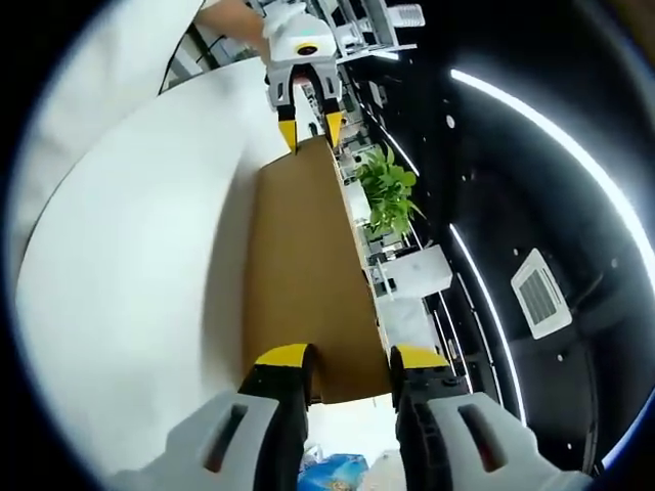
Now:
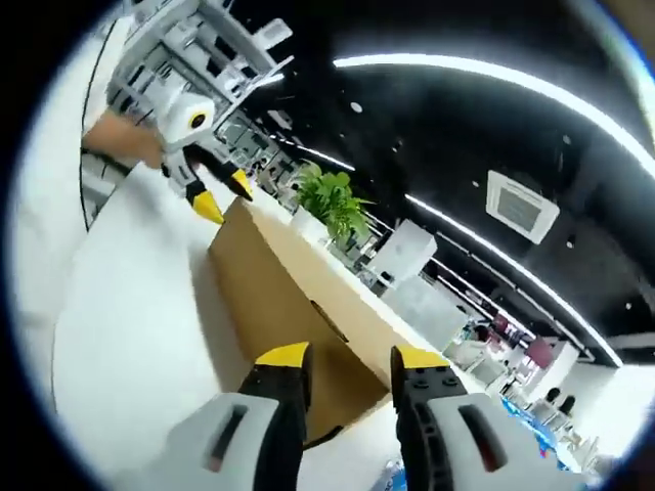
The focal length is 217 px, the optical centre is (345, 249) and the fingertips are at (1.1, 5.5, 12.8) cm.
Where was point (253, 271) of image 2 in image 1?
[298, 211]
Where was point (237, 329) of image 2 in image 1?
[247, 273]
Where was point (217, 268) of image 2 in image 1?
[258, 192]
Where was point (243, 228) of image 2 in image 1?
[316, 167]
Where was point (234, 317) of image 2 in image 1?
[250, 256]
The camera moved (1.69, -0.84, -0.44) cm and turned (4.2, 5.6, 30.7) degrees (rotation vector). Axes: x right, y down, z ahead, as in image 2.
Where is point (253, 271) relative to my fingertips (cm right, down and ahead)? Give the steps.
Match in image 1: (298, 211)
Lens distortion: too large to triangulate
Depth by eye: about 19.3 cm
Right of the camera: about -8.9 cm
Down from the camera: about 2.1 cm
Offset = (right, down, depth) - fingertips = (-8.9, 2.1, 19.3) - (1.1, 5.5, 12.8) = (-10.0, -3.4, 6.5) cm
Between the fingers? no
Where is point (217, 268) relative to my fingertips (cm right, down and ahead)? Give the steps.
Match in image 1: (258, 192)
Lens distortion: too large to triangulate
Depth by eye: about 25.0 cm
Right of the camera: about -17.1 cm
Down from the camera: about 2.5 cm
Offset = (right, down, depth) - fingertips = (-17.1, 2.5, 25.0) - (1.1, 5.5, 12.8) = (-18.2, -3.0, 12.2) cm
Between the fingers? no
